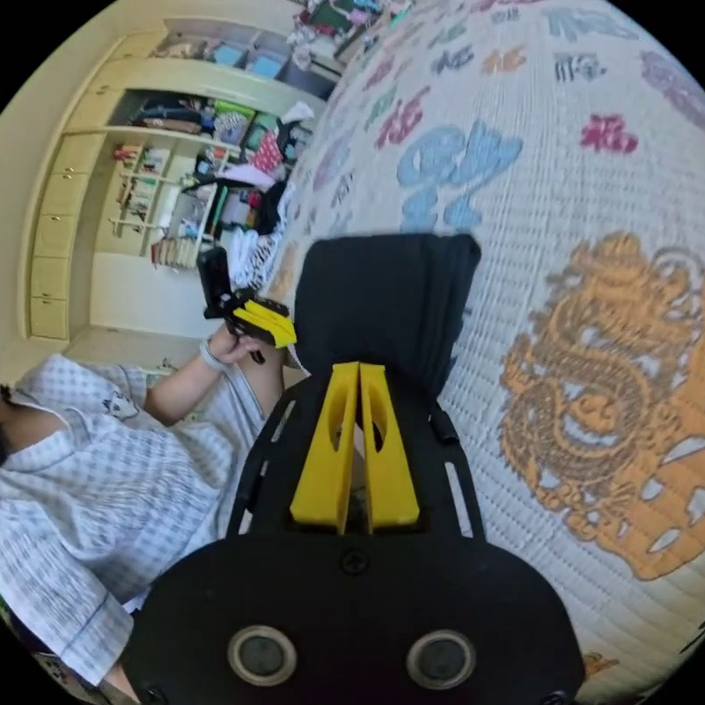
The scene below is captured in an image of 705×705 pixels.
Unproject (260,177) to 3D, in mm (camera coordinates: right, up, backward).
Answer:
(-519, 999, -1164)

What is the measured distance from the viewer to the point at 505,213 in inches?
6.09

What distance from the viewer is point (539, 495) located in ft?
0.36

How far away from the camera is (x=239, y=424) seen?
1.597 ft

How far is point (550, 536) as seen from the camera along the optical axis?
0.305ft

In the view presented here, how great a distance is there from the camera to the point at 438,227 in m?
0.21

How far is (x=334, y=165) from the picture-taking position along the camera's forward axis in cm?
47.5

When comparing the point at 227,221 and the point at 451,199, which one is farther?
the point at 227,221

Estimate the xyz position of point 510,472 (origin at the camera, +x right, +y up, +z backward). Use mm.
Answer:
(104, -76, -129)

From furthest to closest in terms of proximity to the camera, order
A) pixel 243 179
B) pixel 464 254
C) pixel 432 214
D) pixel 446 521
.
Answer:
pixel 243 179 > pixel 432 214 > pixel 464 254 > pixel 446 521

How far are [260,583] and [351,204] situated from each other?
0.44 metres

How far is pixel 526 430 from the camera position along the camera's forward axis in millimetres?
127

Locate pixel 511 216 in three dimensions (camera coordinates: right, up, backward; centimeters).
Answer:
(12.0, 10.7, -15.0)

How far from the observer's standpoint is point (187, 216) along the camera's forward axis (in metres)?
2.14

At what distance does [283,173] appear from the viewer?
4.047 feet

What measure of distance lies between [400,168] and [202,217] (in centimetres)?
268.7

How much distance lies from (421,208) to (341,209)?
0.682 ft

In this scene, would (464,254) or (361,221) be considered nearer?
(464,254)

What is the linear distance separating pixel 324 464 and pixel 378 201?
0.33m

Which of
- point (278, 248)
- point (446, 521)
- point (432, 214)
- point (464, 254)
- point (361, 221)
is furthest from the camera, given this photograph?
point (278, 248)

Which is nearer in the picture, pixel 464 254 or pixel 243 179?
pixel 464 254

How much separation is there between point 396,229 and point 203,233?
2.60m

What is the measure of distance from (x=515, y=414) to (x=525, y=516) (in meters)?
0.07
